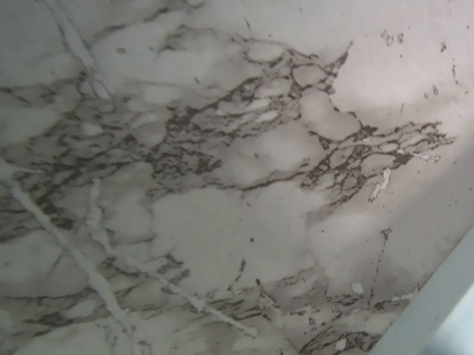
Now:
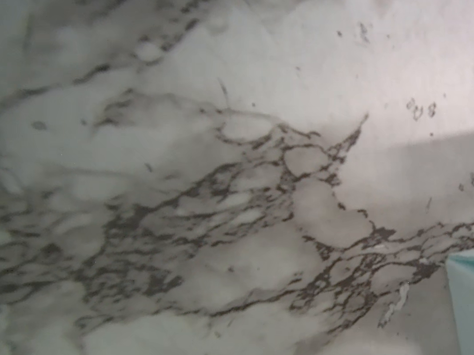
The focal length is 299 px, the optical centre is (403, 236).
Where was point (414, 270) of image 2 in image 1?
[393, 158]
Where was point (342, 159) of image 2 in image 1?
[335, 74]
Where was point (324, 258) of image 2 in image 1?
[325, 147]
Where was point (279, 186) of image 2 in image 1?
[290, 94]
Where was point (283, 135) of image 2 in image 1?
[291, 57]
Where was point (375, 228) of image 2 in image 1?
[362, 126]
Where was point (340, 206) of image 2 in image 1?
[335, 109]
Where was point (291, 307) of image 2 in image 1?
[302, 184]
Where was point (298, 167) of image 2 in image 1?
[303, 80]
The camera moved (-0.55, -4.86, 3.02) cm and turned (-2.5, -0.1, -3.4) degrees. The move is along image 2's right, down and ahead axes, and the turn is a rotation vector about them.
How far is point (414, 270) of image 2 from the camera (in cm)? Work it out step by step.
Same point in image 1: (393, 158)
Lens distortion: small
With the camera's turn undone = (393, 158) rotated by (2.5, 0.1, 3.4) degrees = (398, 143)
Shift in y = 143 − 270 = -127 px
Pixels from centre = 143 − 236 = -93 px
Depth = (focal length × move down − pixels from centre × move ahead) / shift = (299 × (-4.86) − (-93) × 3.02) / (-127) = (-1453.14 − (-280.86)) / (-127) = -1172.28 / (-127) = 9.2 cm
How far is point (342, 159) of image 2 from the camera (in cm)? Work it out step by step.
Same point in image 1: (335, 74)
Lens distortion: small, but non-square pixels can throw off triangulation
Depth ≈ 9.3 cm
